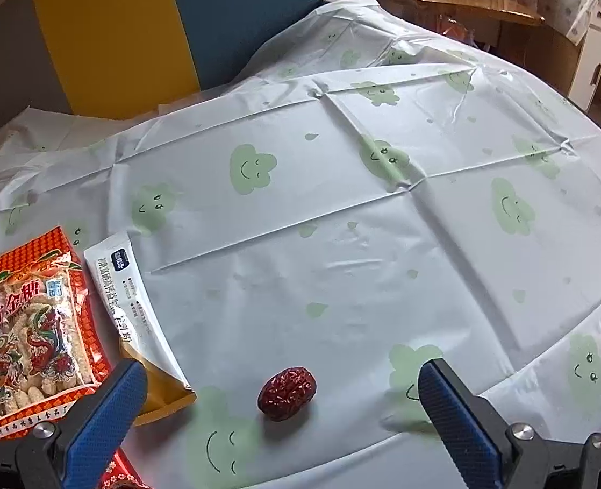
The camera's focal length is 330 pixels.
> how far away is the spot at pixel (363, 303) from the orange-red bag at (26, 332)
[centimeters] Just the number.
24.6
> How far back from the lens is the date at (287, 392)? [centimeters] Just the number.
16.1
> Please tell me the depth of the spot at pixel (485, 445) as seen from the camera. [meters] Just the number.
0.061
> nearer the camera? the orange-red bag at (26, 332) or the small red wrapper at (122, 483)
small red wrapper
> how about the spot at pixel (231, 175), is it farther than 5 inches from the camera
Yep
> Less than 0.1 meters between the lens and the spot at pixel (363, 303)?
Nope
